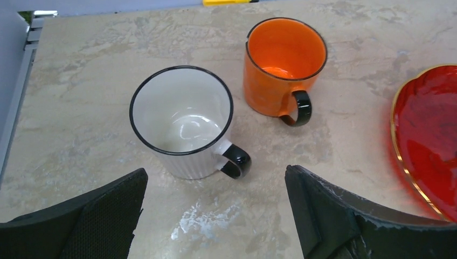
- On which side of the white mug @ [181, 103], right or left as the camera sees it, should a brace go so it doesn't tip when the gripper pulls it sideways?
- Right
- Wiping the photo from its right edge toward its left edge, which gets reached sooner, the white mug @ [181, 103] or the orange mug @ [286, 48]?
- The orange mug
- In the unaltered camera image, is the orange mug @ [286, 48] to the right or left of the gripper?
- Right
